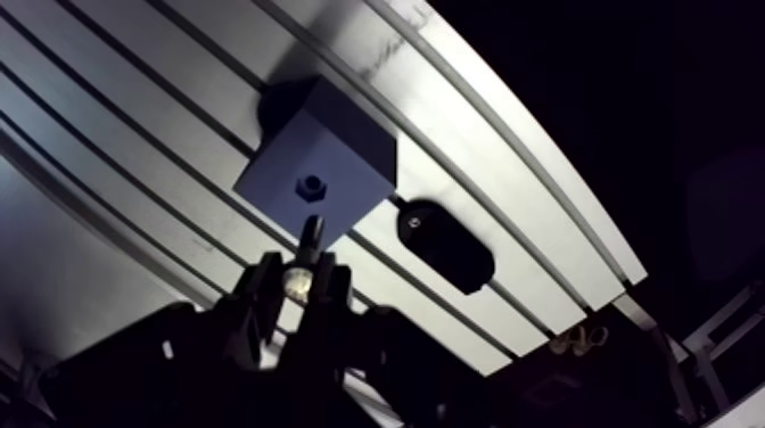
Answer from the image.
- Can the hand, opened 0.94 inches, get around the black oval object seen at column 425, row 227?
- No
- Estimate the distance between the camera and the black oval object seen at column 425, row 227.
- It's about 13.7 inches away.
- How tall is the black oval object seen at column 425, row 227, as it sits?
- I'd say 1.2 inches.
